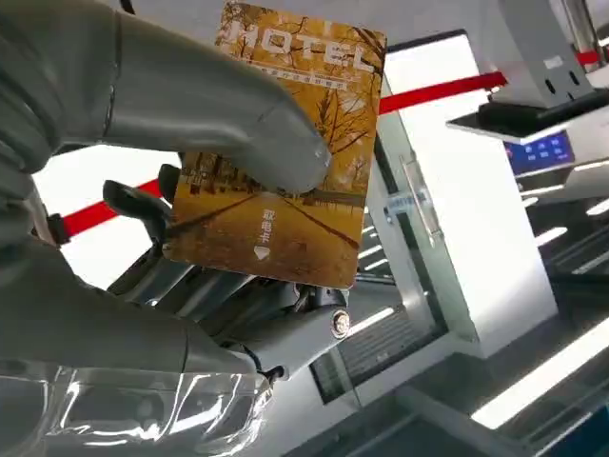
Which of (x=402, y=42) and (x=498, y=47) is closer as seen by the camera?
(x=498, y=47)

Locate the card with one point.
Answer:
[309, 234]

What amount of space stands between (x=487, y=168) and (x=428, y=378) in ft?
6.34

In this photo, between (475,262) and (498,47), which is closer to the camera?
(498,47)

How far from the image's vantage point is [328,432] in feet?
10.93

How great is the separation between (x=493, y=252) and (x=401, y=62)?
1.80 metres

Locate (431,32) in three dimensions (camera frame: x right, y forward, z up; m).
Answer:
(1.073, 3.434, 1.649)

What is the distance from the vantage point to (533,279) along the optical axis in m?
3.72

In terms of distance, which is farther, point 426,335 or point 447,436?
point 426,335

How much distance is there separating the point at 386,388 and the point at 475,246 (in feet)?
4.75

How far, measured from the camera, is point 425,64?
11.175 feet

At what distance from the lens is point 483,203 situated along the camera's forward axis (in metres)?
3.54

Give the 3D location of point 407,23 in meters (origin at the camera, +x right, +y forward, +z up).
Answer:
(0.764, 3.014, 1.515)

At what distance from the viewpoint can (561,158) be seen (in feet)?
26.29

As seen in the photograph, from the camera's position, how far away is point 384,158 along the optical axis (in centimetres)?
387.5

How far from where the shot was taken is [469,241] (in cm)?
344.5

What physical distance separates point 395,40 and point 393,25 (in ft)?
1.01

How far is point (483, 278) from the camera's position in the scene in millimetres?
3484
